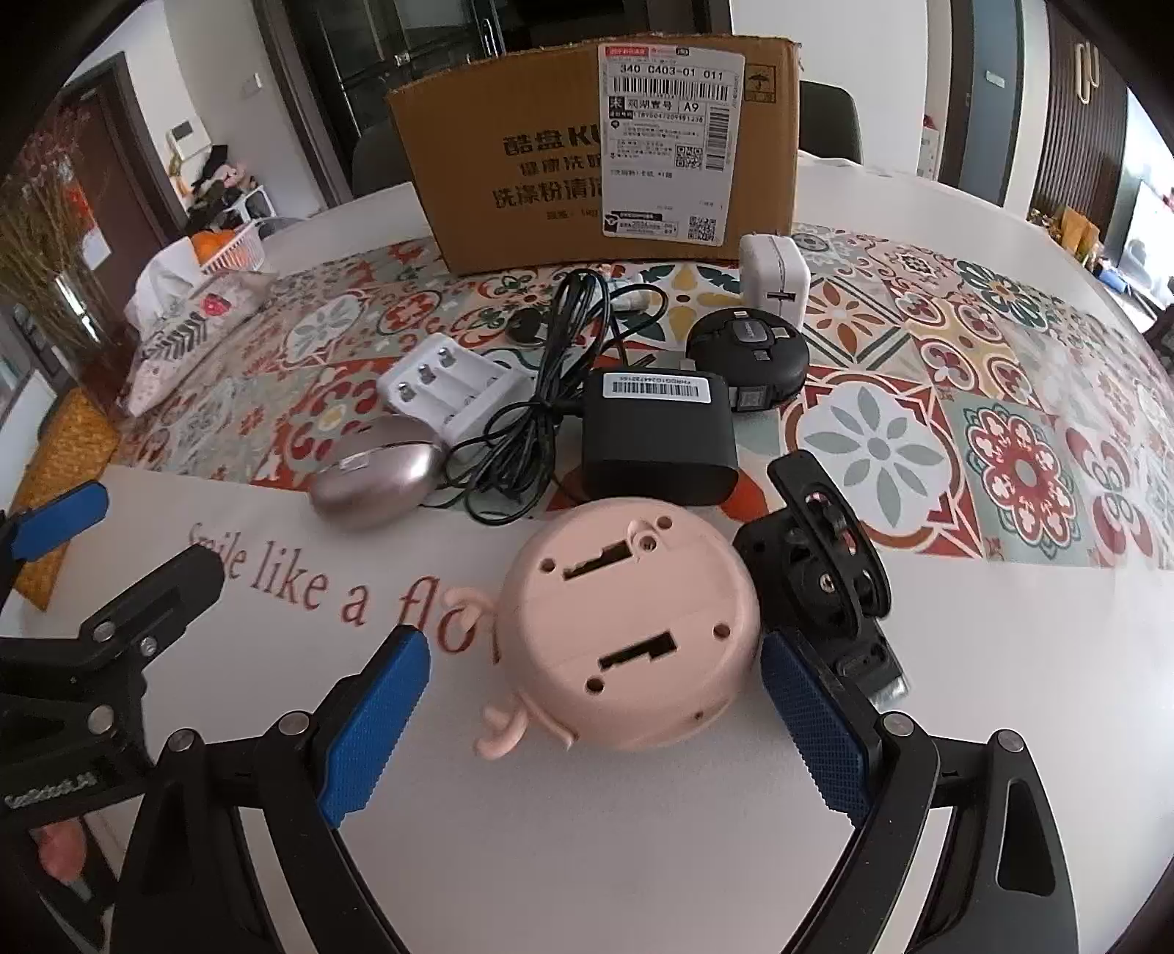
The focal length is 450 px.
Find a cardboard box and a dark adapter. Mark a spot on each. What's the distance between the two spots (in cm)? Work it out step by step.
Cardboard box: at (499, 137), depth ≈ 18.8 cm
Dark adapter: at (658, 432), depth ≈ 14.4 cm
Difference across the image ≈ 19.7 cm
Depth difference = 18.8 - 14.4 = 4.4 cm
Straight-line distance = √(difference across the image² + depth difference²) = √(19.7² + 4.4²) = 20.2 cm
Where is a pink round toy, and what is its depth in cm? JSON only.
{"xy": [625, 610], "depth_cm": 10.8}
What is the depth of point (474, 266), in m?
0.272
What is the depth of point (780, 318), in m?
0.179
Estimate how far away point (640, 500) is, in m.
0.126
